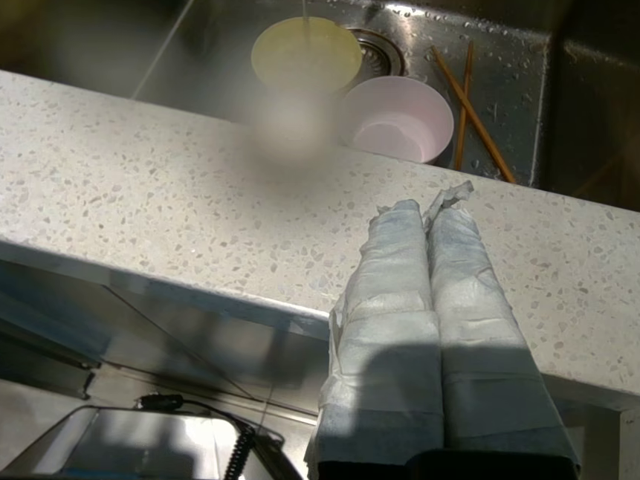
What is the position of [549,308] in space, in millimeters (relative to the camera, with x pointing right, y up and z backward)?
(108, -32, -213)

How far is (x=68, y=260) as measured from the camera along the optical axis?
0.828 ft

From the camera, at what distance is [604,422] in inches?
9.07

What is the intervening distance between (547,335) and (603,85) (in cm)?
28.5

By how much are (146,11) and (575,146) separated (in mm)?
490

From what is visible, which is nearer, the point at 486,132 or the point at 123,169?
the point at 123,169

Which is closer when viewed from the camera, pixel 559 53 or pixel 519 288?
pixel 519 288

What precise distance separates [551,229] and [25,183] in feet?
0.901

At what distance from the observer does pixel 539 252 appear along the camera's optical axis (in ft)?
0.742

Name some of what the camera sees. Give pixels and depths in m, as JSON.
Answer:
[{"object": "chopsticks", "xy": [473, 117], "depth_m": 0.525}, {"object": "pink bowl", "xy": [395, 117], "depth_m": 0.538}, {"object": "counter", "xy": [120, 180], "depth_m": 0.266}, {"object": "yellow-green bowl", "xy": [305, 54], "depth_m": 0.545}]

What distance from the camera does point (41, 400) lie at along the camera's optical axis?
1037 millimetres

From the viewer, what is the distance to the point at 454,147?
0.517 metres

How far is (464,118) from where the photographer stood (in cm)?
53.1

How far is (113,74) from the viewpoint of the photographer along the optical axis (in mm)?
547

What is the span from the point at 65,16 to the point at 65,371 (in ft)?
2.366

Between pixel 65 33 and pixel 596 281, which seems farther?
pixel 65 33

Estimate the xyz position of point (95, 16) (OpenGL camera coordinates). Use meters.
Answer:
(-0.223, 0.224, -0.512)

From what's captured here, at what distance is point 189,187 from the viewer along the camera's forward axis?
0.260m
